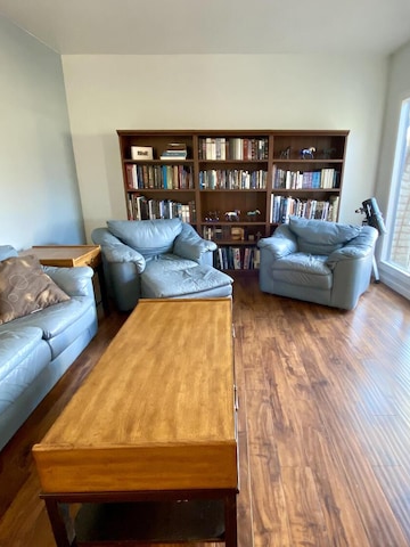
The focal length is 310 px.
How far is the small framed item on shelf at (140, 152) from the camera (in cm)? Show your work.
Endpoints: (130, 153), (153, 153)
Physical size ≈ 26.6 cm
Apparent size = 153 − 130 = 23 px
Depth = focal length × physical size / apparent size = 310 × 26.6 / 23 = 358.5 cm
